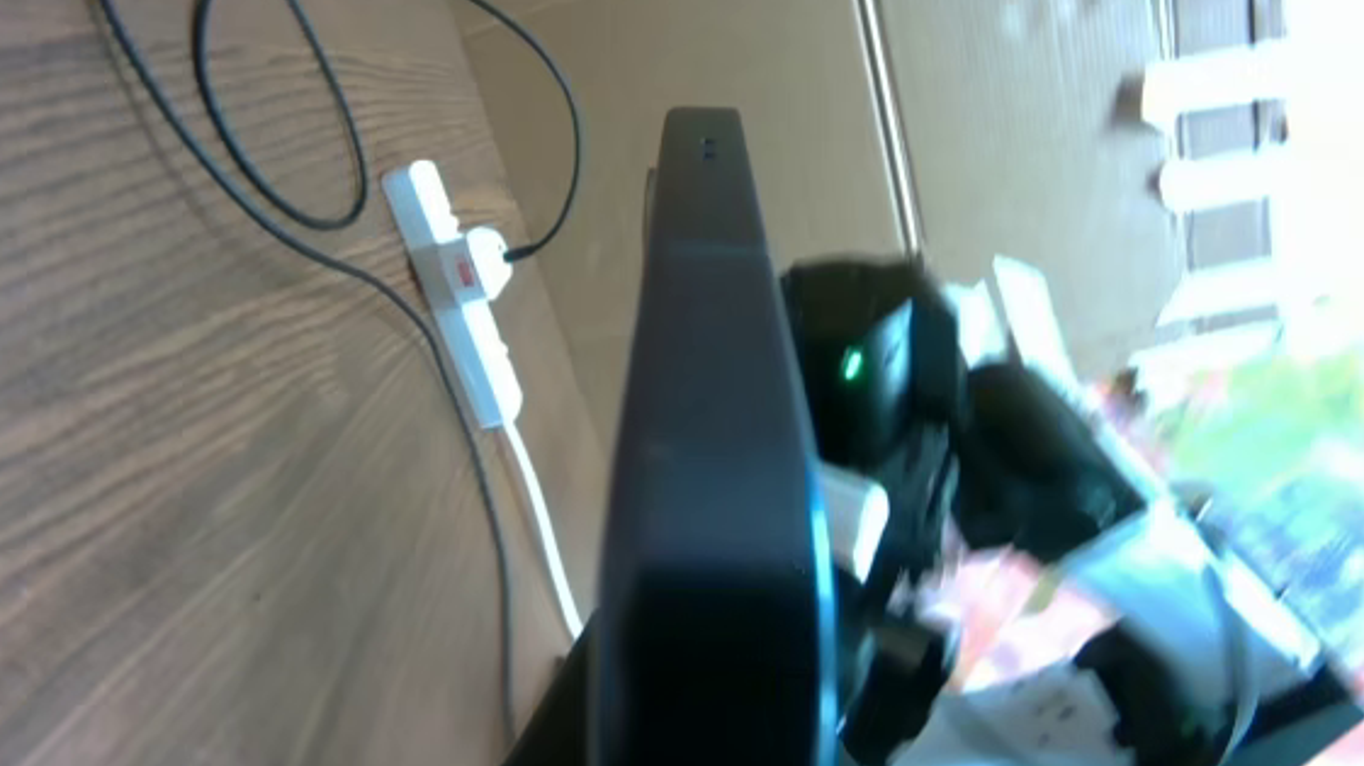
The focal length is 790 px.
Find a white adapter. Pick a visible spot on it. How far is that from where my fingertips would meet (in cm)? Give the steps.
Where the fingertips would meet: at (643, 646), depth ≈ 9.5 cm
White adapter: at (463, 268), depth ≈ 56.4 cm
Forward = object depth - fingertip depth = 56.4 - 9.5 = 46.9 cm
Right of the fingertips ≈ -13.4 cm
Down from the fingertips ≈ -10.4 cm
Distance = sqrt(forward^2 + right^2 + down^2) = sqrt(46.9^2 + (-13.4)^2 + (-10.4)^2) = 49.9 cm
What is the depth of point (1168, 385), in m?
0.973
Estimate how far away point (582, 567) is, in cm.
78.5
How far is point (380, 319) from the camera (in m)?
0.498
